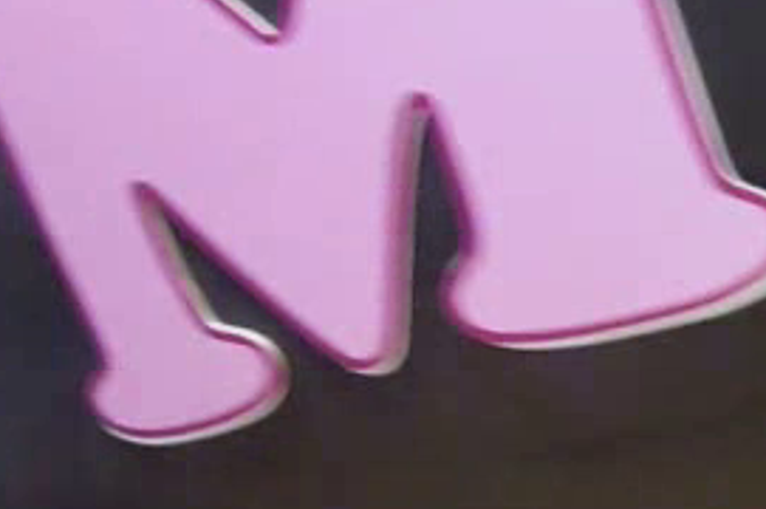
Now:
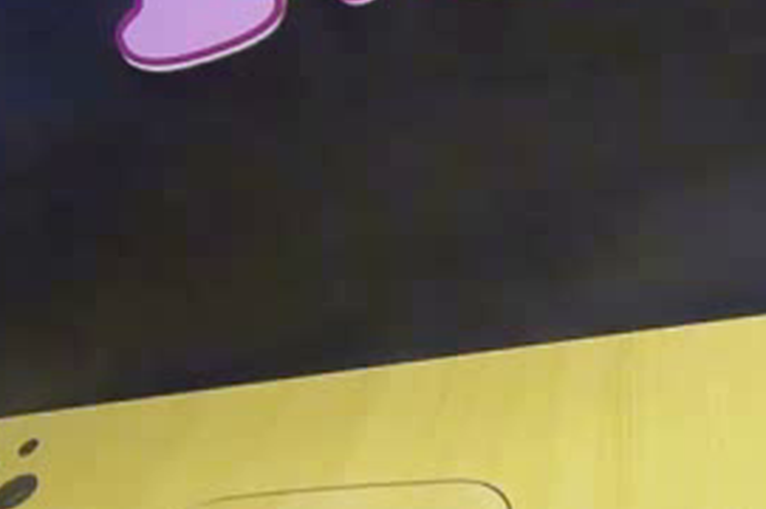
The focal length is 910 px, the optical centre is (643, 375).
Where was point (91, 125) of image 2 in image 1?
[87, 491]
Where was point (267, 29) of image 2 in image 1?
[266, 402]
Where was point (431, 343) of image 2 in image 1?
out of view
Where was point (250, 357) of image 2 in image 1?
out of view
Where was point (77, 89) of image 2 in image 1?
[63, 444]
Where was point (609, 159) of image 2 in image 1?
out of view
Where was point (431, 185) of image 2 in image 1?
out of view
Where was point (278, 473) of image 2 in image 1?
out of view
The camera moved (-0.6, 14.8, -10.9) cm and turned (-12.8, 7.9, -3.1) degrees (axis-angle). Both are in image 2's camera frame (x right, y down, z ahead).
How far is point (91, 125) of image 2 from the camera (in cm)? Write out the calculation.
Same point in image 1: (87, 491)
Lens distortion: too large to triangulate
Estimated depth ≈ 51.6 cm
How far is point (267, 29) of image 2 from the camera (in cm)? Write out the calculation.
Same point in image 1: (266, 402)
Lens distortion: too large to triangulate
Estimated depth ≈ 48.8 cm
